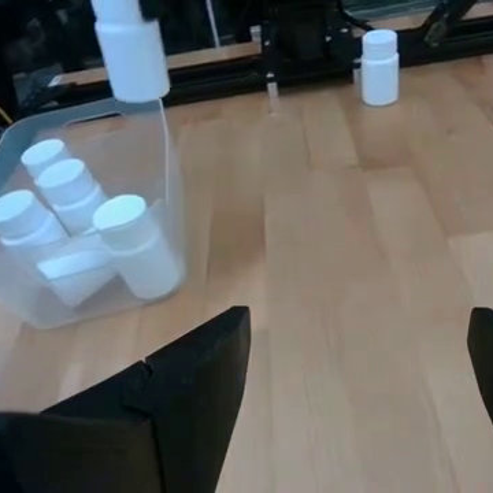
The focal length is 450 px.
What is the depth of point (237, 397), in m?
0.101
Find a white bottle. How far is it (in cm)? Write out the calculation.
Position in the image: (378, 40)
Endpoints: (380, 29), (380, 104)
Span in the image = 104 − 29 = 75 px
Real span ≈ 7.5 cm
Depth = focal length × real span / span in the image = 450 × 7.5 / 75 = 45.0 cm
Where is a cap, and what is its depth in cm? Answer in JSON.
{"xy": [17, 212], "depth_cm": 31.1}
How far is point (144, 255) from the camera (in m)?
0.302
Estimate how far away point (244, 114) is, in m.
0.522
